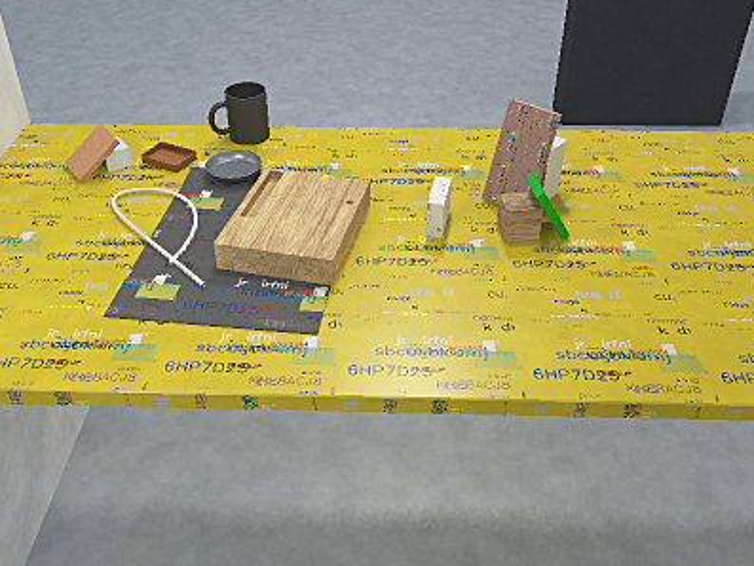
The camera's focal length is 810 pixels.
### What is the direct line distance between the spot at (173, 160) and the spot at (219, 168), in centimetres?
8.9

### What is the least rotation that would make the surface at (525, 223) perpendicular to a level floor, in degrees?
0

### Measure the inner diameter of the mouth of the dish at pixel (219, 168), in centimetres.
8.8

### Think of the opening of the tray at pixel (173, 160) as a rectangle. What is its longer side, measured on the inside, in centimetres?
7.2

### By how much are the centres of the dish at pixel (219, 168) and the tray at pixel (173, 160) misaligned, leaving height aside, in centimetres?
12.7

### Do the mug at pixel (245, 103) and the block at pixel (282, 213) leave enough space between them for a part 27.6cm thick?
no

